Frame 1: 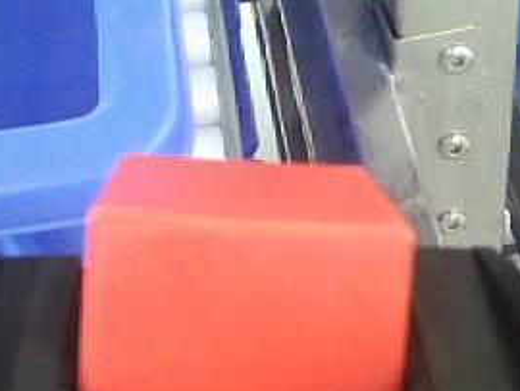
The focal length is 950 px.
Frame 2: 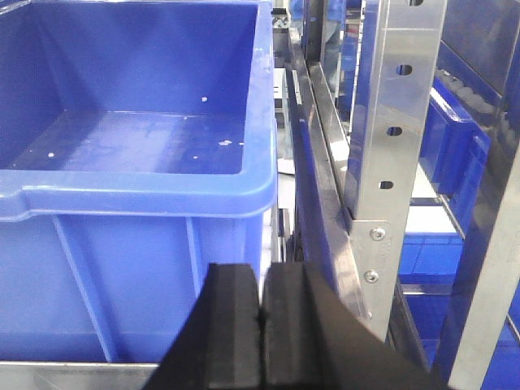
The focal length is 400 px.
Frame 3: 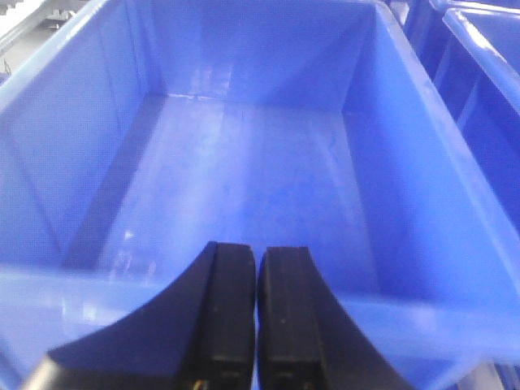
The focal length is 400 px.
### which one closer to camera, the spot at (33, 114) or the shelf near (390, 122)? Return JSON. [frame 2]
{"answer": "shelf near (390, 122)"}

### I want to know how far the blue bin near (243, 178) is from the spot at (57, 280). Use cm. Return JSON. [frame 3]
{"answer_cm": 32.2}

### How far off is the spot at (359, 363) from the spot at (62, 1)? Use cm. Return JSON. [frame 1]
{"answer_cm": 39.8}

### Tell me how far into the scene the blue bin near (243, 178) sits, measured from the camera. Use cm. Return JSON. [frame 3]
{"answer_cm": 49.8}

